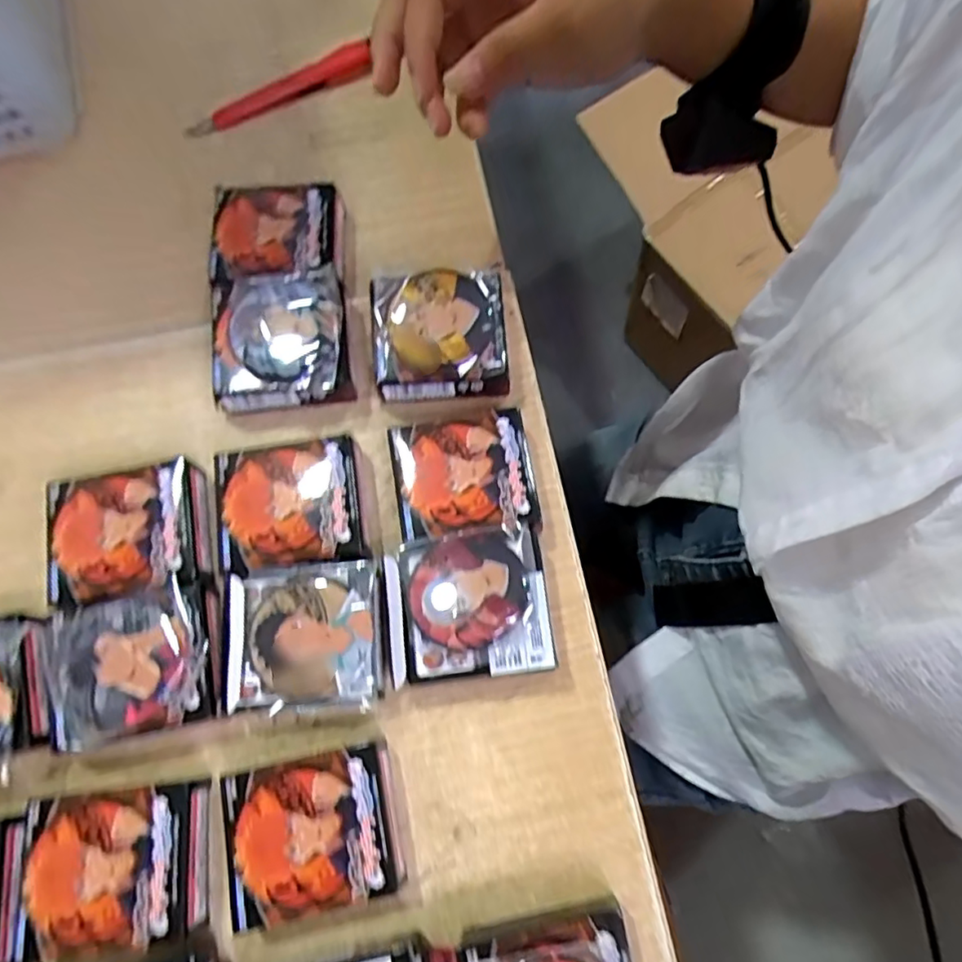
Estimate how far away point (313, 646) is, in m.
0.265
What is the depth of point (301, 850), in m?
0.253
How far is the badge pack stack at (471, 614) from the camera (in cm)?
28.4
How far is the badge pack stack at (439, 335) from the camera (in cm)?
32.2
